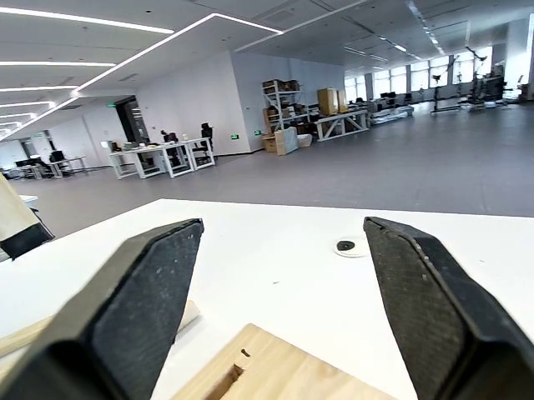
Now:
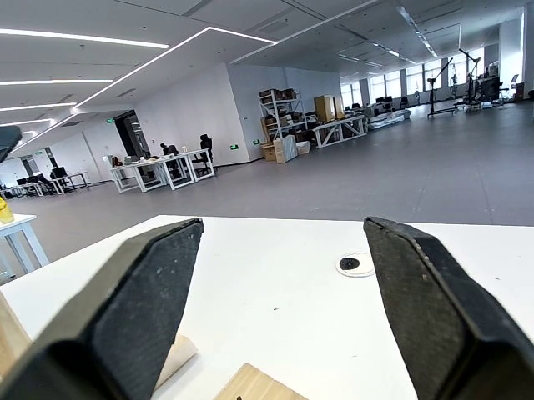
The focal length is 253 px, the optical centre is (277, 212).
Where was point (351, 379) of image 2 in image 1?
[343, 341]
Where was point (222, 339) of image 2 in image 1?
[225, 307]
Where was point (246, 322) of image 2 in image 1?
[247, 294]
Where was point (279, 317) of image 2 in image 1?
[279, 290]
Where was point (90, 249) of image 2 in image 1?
[94, 228]
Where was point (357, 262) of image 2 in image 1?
[353, 244]
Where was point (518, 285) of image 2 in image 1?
[502, 267]
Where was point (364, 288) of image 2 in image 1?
[358, 268]
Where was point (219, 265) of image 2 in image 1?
[222, 245]
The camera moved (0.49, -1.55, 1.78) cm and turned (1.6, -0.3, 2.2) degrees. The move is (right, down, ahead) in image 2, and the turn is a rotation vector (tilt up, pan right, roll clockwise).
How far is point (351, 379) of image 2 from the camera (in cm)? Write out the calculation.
In image 1: (343, 341)
Lens distortion: small
With the camera's turn undone = (343, 341) rotated by (-1.6, 0.3, -2.2) degrees = (351, 348)
Shift in y = 348 - 379 = -31 px
Pixels from centre = 348 - 212 = 136 px
Depth = (focal length · move down - pixels from centre · move ahead) / shift = (253 · (-1.55) - 136 · 1.78) / (-31) = (-392.15 - 242.08) / (-31) = -634.23 / (-31) = 20.5 cm
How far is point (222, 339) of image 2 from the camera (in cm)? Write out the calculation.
In image 1: (225, 307)
Lens distortion: small
With the camera's turn undone = (225, 307) rotated by (-1.6, 0.3, -2.2) degrees = (230, 317)
Shift in y = 317 - 339 = -22 px
Pixels from centre = 317 - 212 = 105 px
Depth = (focal length · move down - pixels from centre · move ahead) / shift = (253 · (-1.55) - 105 · 1.78) / (-22) = (-392.15 - 186.9) / (-22) = -579.05 / (-22) = 26.3 cm
